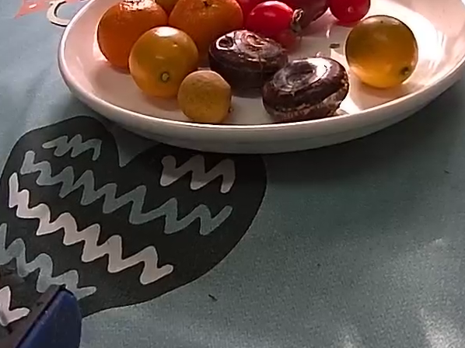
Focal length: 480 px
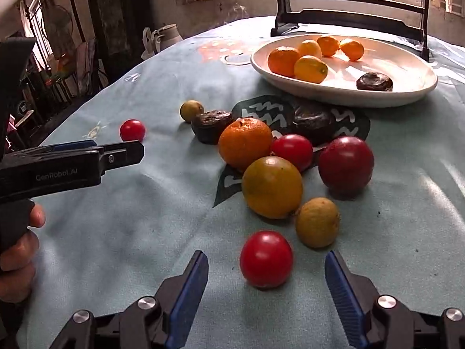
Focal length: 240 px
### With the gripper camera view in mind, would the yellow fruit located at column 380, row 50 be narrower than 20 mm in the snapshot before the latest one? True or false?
False.

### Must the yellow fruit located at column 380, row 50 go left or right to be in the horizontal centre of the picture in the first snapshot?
left

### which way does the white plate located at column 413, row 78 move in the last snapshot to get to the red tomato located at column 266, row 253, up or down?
down

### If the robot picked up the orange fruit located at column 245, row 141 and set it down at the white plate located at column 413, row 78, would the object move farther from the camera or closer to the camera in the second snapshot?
farther

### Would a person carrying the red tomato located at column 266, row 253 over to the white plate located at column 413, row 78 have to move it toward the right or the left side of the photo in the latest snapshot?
right

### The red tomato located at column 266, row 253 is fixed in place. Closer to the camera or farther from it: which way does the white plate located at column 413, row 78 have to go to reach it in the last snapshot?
closer

